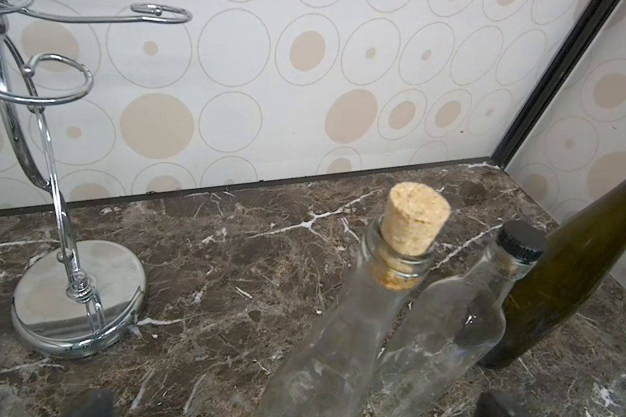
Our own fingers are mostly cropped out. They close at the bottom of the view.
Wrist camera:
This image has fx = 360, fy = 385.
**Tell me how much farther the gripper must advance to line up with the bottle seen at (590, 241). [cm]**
Approx. 22.7 cm

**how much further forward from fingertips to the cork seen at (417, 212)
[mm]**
Approx. 51 mm

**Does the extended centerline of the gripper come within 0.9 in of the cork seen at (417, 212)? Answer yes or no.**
No

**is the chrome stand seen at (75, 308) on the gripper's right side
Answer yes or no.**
No

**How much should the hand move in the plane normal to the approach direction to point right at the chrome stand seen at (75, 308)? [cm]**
Left 24.6 cm / down 19.7 cm

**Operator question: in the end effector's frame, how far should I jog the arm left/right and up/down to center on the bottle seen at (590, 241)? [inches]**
Right 11.0 in / down 3.7 in

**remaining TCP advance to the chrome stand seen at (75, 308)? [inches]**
Approx. 10.1 in

